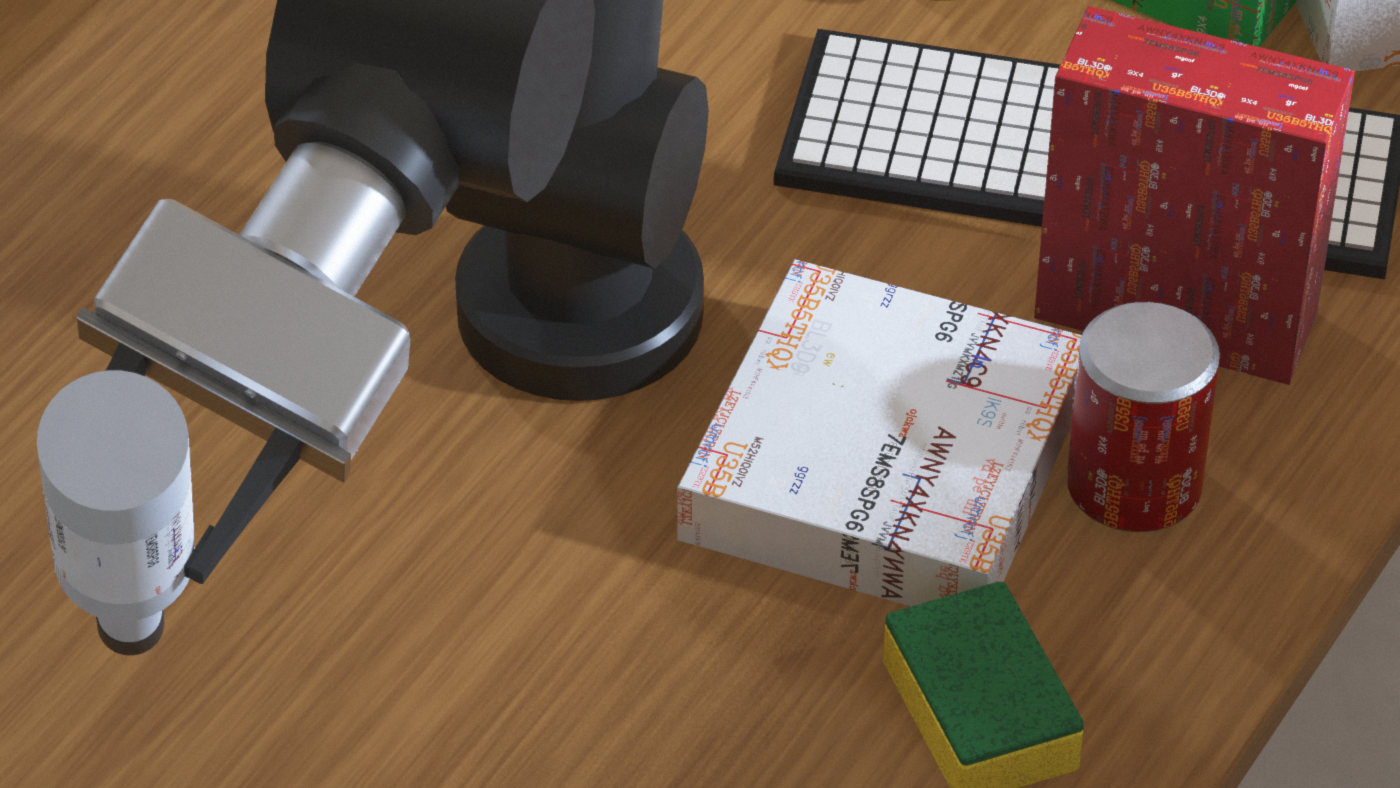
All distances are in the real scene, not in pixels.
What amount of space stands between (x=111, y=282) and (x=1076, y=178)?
68.6 centimetres

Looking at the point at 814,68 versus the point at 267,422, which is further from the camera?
the point at 814,68

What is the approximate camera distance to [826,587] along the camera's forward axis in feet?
7.415

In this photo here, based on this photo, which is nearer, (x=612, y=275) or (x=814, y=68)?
(x=612, y=275)

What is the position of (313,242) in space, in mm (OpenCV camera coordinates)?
(-166, -65, 1818)

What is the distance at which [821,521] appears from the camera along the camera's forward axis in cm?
223.4

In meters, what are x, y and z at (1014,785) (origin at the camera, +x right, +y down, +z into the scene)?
(0.161, 0.200, 2.161)

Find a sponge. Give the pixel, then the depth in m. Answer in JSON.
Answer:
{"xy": [982, 690], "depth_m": 2.162}

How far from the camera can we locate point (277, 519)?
7.522 ft

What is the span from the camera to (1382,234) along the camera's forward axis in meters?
2.429

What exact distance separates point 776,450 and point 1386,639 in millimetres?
1233

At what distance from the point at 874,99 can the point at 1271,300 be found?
30.5cm

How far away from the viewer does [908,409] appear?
90.17 inches

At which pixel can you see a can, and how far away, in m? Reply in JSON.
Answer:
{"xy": [1142, 416], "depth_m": 2.218}

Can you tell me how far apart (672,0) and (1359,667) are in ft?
3.438

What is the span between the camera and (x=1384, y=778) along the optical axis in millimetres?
3282

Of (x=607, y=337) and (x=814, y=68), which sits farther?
(x=814, y=68)

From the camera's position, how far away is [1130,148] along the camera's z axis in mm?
2283

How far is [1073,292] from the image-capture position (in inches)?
93.46
